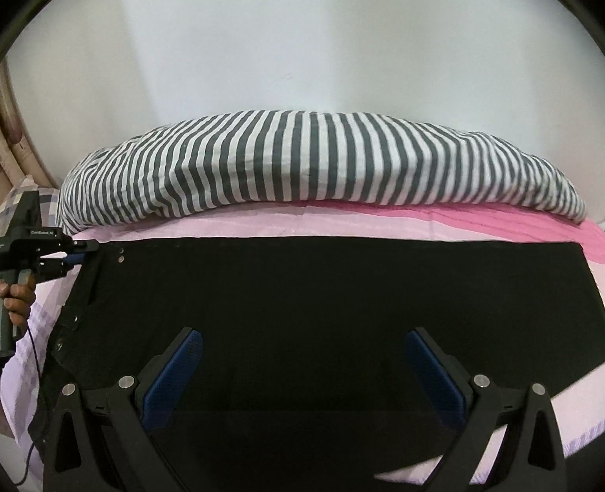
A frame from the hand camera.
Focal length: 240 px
Q: Could you estimate how far point <358, 225> is from the camera?
A: 26 centimeters
Q: What's the depth of point <221, 207> in this frame?
A: 29 centimeters
Q: Point <384, 69> is how far from point <396, 323>?
A: 33 centimeters
